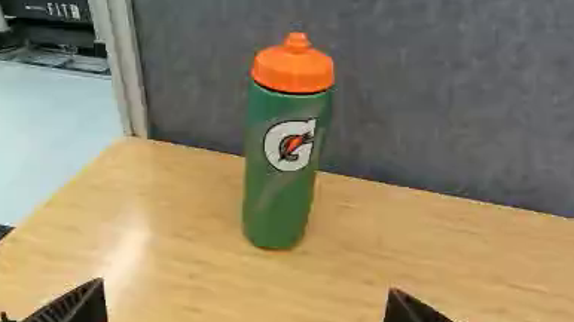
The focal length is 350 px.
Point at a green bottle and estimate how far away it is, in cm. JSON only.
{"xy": [292, 88], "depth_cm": 28.4}
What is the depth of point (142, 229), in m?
0.430
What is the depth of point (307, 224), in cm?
41.1
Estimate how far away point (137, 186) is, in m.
0.493
